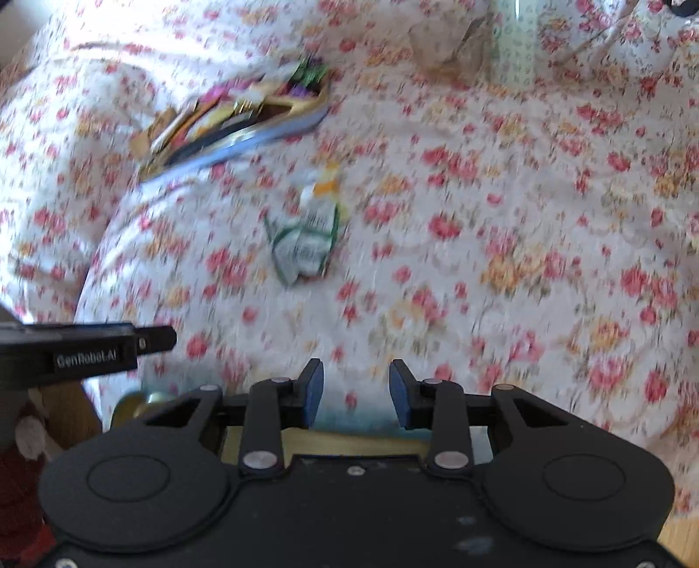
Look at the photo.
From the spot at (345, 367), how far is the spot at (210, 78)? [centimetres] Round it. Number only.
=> 55
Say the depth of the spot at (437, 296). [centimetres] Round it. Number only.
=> 23
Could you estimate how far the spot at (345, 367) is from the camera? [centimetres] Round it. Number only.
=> 23
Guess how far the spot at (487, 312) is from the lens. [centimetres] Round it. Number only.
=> 22
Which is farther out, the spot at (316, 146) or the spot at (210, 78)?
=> spot at (210, 78)
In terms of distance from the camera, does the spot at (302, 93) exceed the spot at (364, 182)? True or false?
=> true
